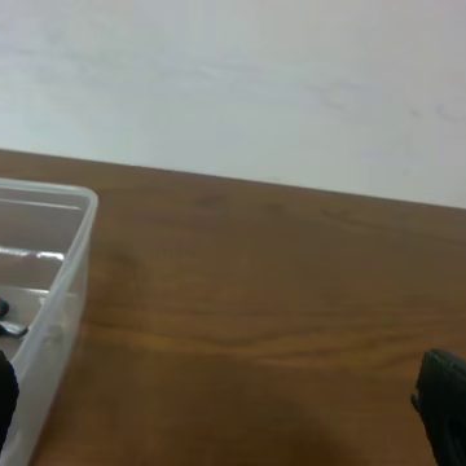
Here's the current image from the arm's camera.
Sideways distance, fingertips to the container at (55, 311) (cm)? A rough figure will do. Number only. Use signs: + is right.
-8
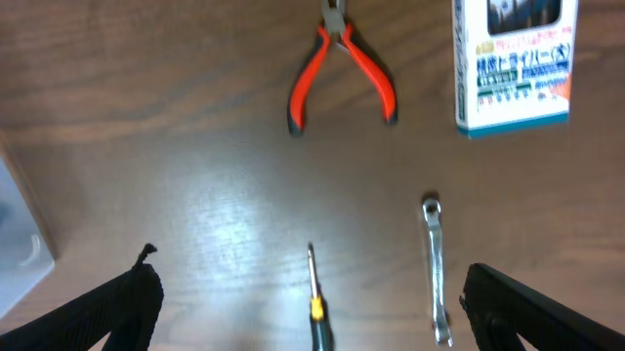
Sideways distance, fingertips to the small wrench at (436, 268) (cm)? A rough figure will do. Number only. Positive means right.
12
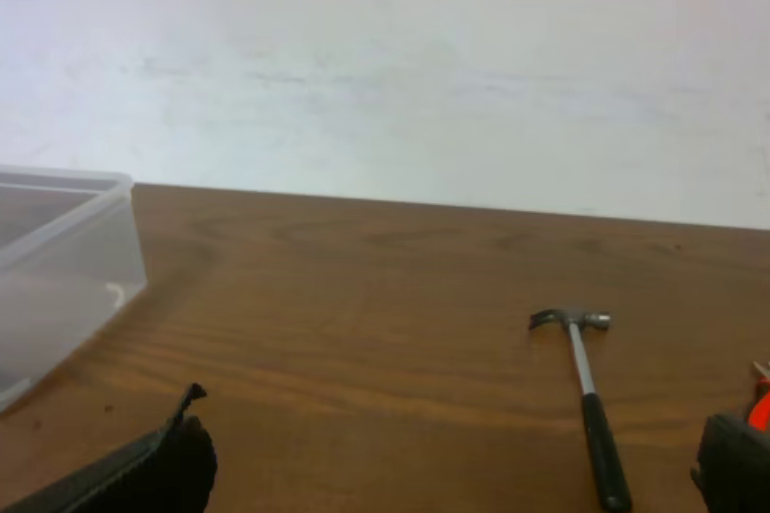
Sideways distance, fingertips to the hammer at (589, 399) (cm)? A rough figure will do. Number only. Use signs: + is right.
9
